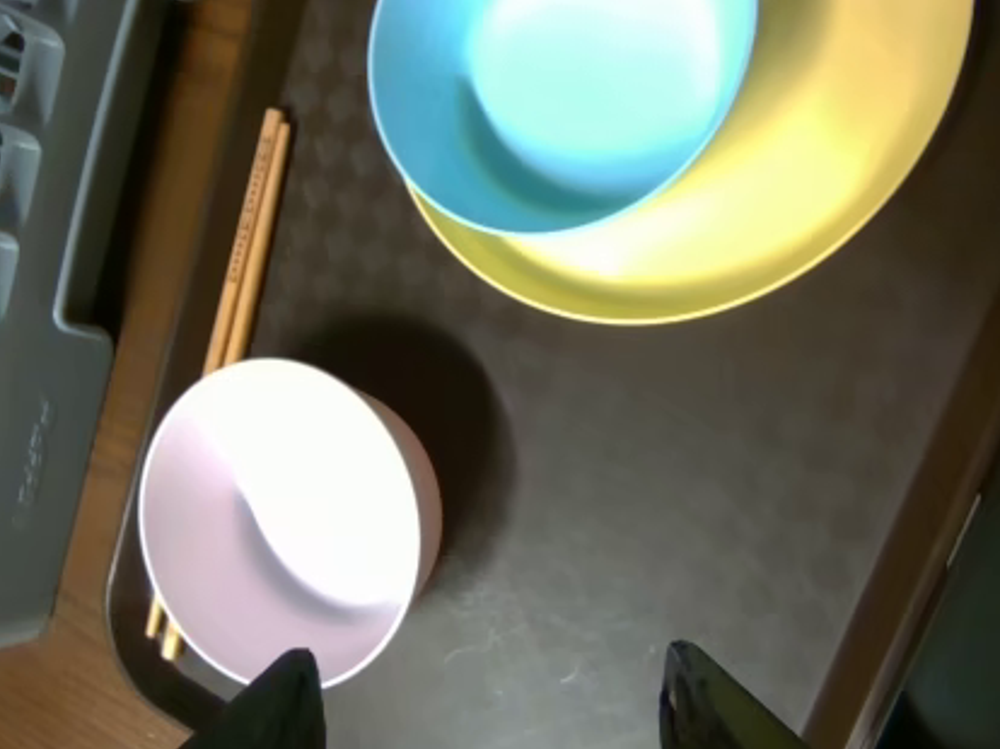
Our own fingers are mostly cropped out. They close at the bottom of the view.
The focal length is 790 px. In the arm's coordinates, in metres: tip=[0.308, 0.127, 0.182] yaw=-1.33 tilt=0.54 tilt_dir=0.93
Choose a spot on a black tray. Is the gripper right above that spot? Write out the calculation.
Black tray: at (679, 462)
Going straight down, the gripper lands at: (675, 518)
Gap right in the picture ≈ 0.002 m
Gap up in the picture ≈ 0.019 m
Picture right, in the arm's axes = (cos(yaw), sin(yaw)) = (cos(-1.33), sin(-1.33)) = (0.238, -0.971)
Picture up, in the arm's axes = (-sin(yaw), cos(yaw)) = (0.971, 0.238)
Move = gap right * picture right + gap up * picture up = 0.002 * (0.238, -0.971) + 0.019 * (0.971, 0.238) = (0.019, 0.003) m
Goal = tip + move = (0.308, 0.127) + (0.019, 0.003) = (0.327, 0.130) m
Distance to move = sqrt(0.019^2 + 0.003^2) = 0.019 m
Lined up (within 0.02 m)? 0.019 < 0.02, so yes
